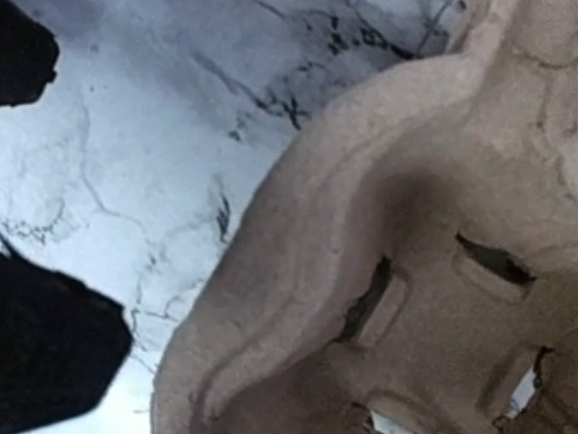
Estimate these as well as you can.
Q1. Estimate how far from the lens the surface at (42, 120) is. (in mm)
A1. 138 millimeters

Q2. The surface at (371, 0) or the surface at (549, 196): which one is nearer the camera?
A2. The surface at (549, 196)

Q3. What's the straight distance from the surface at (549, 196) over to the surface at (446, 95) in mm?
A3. 29 millimeters

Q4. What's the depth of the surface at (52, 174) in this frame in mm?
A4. 139 millimeters

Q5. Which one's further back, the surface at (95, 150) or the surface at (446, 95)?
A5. The surface at (95, 150)

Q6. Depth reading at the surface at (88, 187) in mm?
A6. 139 millimeters

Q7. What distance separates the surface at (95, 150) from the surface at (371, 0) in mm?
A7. 76 millimeters

